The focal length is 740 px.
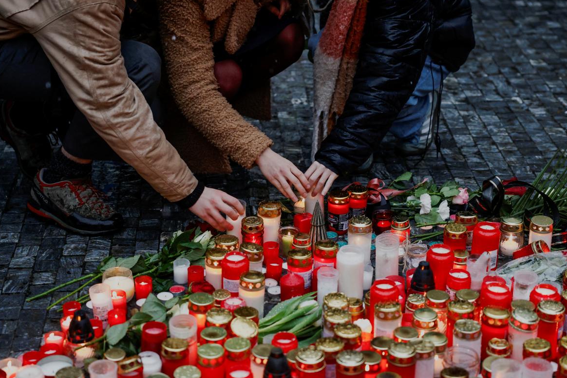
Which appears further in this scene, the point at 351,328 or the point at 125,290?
the point at 125,290

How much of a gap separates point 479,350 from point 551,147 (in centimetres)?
219

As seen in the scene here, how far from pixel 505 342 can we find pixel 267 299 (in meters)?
0.88

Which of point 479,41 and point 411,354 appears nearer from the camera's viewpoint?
point 411,354

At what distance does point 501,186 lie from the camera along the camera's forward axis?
3.16 meters

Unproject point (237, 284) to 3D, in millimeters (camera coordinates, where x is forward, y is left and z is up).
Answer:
(2552, 158, -327)

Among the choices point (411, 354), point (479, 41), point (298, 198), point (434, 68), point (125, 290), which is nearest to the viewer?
point (411, 354)

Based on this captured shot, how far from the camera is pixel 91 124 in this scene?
2.68 metres

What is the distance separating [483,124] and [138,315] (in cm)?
276

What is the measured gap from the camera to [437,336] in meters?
2.21

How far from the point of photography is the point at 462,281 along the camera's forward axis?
2517mm

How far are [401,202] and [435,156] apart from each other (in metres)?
0.69

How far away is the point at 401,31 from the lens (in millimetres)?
3096

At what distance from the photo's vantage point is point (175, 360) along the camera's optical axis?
214 centimetres

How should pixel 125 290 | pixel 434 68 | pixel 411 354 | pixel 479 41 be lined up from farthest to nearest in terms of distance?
pixel 479 41, pixel 434 68, pixel 125 290, pixel 411 354

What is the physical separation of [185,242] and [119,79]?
0.71 meters

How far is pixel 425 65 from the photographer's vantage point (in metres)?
3.82

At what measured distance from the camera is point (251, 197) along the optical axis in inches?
140

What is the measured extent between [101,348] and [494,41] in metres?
4.34

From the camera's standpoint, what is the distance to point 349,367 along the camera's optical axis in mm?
2037

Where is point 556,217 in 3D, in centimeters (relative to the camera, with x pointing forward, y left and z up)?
(307, -113, -12)

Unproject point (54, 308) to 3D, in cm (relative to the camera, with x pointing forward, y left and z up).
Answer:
(270, 83, -43)

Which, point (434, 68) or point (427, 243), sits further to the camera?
point (434, 68)
